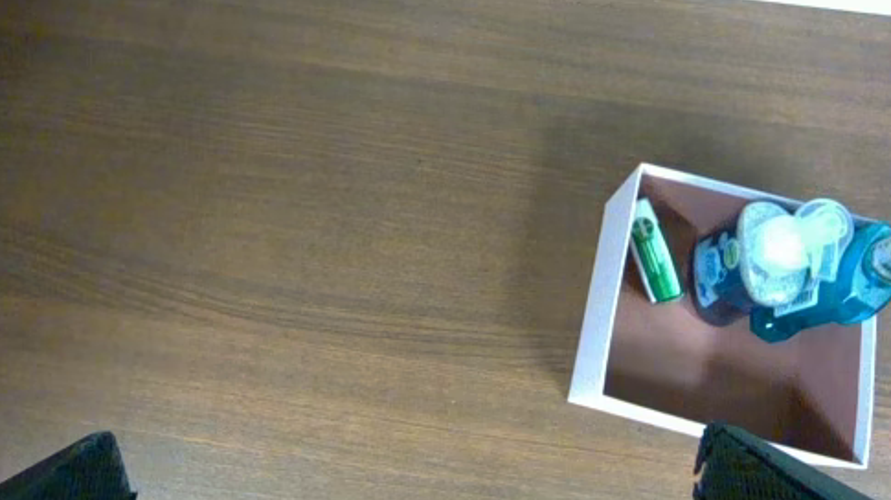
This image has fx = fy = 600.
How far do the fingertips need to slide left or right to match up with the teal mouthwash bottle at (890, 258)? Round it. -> Right 30 centimeters.
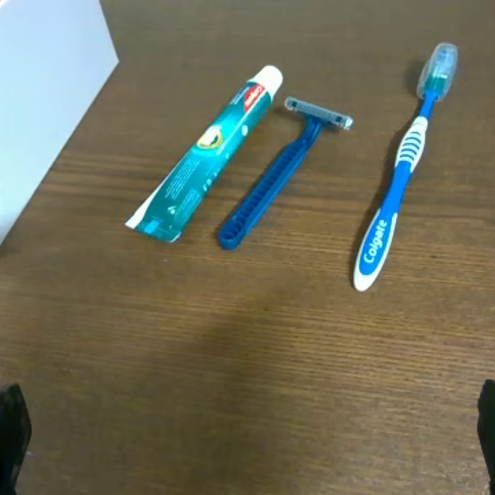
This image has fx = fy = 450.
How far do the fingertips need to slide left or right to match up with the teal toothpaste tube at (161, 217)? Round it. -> Left 5 centimeters.
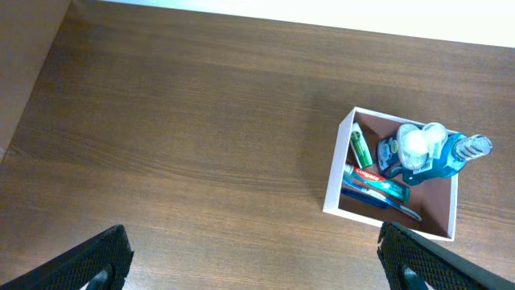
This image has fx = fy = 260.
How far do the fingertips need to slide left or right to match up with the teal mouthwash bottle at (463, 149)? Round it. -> Right 30 centimeters.
